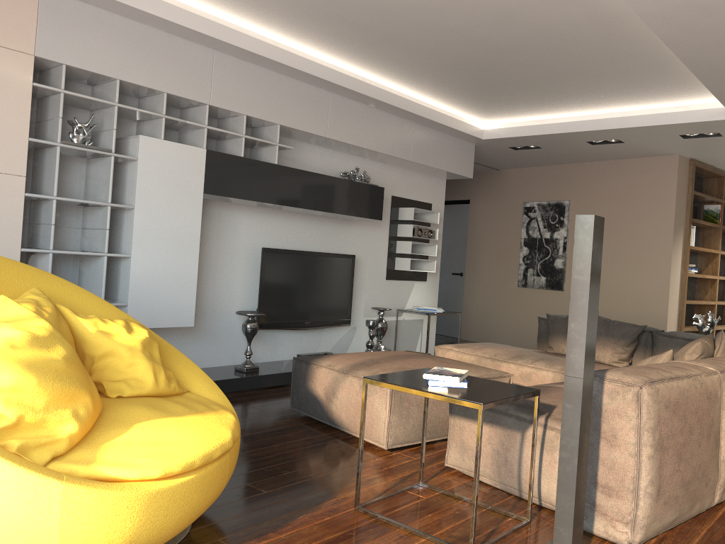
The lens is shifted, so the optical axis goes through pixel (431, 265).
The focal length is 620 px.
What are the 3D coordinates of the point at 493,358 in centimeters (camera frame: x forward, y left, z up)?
(479, -48, -71)

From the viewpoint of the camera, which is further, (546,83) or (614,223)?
(614,223)

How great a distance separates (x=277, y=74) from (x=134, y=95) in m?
1.09

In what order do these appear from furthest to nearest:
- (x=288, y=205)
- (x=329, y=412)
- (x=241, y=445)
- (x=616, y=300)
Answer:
(x=616, y=300), (x=288, y=205), (x=329, y=412), (x=241, y=445)

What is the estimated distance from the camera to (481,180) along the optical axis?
361 inches

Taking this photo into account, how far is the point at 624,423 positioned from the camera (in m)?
2.44

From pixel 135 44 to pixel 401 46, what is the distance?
6.00ft

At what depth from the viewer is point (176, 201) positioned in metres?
4.32

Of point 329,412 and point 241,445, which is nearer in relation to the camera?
point 241,445

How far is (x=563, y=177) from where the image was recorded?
8107mm

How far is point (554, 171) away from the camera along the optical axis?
8216mm

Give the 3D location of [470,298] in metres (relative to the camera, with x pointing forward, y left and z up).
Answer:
(9.20, -0.58, -0.48)

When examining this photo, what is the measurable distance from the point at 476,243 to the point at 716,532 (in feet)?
21.9

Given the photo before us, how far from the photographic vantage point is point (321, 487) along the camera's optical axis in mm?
2855

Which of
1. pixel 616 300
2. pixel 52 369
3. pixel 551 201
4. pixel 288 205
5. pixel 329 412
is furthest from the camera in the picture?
pixel 551 201

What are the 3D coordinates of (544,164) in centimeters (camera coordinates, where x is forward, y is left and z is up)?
(824, -151, 134)

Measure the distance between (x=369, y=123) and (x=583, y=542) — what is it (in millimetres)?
4286

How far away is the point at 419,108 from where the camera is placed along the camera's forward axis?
237 inches

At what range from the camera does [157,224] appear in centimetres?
422

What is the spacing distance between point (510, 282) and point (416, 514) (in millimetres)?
6202

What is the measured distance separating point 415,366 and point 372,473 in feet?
2.85

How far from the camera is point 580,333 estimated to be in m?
2.21

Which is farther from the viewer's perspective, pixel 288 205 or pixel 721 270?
pixel 721 270
